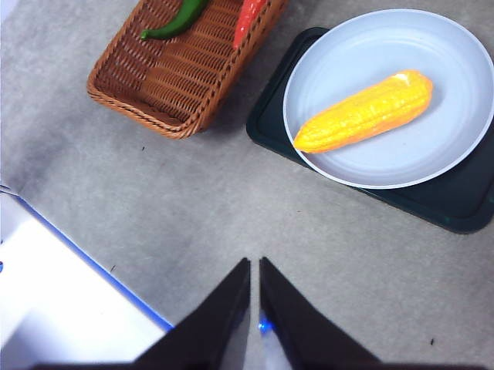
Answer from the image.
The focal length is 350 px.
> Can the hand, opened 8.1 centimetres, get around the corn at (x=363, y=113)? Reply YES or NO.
YES
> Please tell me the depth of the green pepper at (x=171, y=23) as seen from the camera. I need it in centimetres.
46.7 centimetres
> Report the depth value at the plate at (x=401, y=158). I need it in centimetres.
34.4 centimetres
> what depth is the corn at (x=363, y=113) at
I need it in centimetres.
32.7 centimetres
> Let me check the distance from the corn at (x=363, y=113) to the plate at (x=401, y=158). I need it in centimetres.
6.2 centimetres
